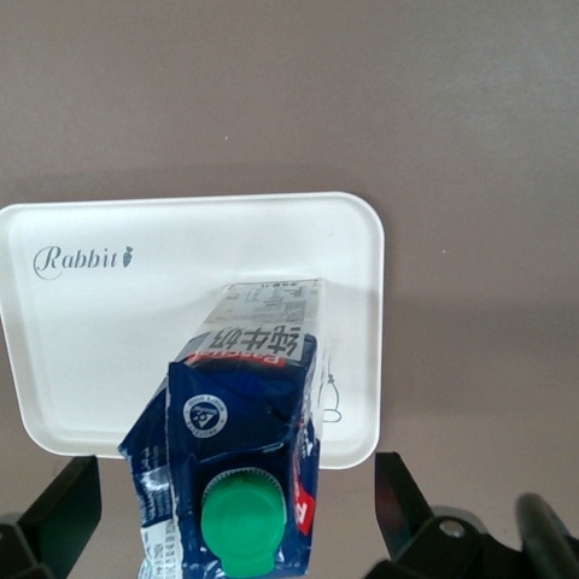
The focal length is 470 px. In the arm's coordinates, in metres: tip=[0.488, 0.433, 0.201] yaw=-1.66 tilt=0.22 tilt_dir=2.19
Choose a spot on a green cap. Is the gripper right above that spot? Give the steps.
Green cap: pixel (235, 477)
Going straight down, the gripper lands at: (240, 453)
Offset right in the picture: about 0.000 m
Offset up in the picture: about -0.006 m
Picture right, in the arm's axes = (cos(yaw), sin(yaw)) = (cos(-1.66), sin(-1.66)) = (-0.089, -0.996)
Picture up, in the arm's axes = (-sin(yaw), cos(yaw)) = (0.996, -0.089)
Move = offset right * picture right + offset up * picture up = 0.000 * (-0.089, -0.996) + (-0.006) * (0.996, -0.089) = (-0.006, 0.001) m
Target = tip + move = (0.488, 0.433) + (-0.006, 0.001) = (0.482, 0.434) m
Length of the move = sqrt((-0.006)^2 + 0.001^2) = 0.006 m
Lined up (within 0.02 m)? 0.006 < 0.02, so yes
